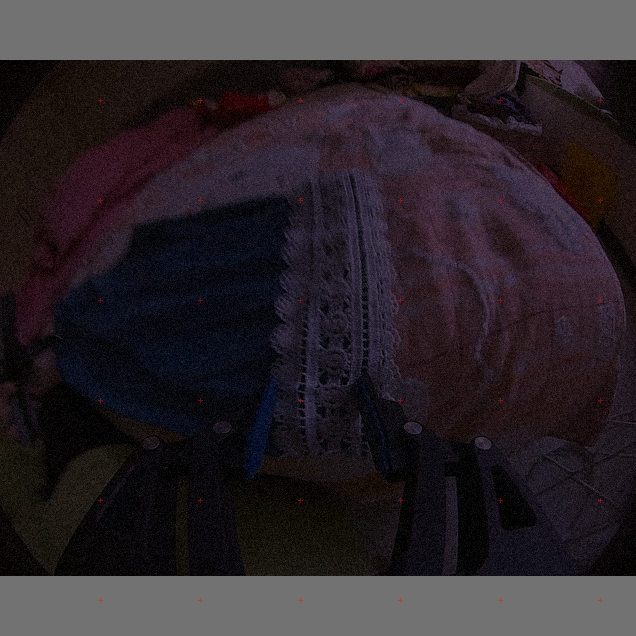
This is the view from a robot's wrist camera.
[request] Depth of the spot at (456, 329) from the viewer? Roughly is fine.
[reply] The depth is 13cm.
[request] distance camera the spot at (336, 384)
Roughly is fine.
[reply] Roughly 13cm.
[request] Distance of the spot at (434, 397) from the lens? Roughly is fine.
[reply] 13cm.
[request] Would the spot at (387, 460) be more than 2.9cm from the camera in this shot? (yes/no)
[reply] yes
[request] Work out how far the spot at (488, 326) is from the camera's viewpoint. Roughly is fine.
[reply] Approximately 12cm.
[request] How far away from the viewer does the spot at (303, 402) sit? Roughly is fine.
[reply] 13cm, roughly.
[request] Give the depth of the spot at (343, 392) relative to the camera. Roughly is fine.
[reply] Maybe 13cm.
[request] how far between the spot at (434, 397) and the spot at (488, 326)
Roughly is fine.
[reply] Best guess: 5cm.
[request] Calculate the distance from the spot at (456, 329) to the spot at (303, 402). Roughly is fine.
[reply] The distance is about 10cm.
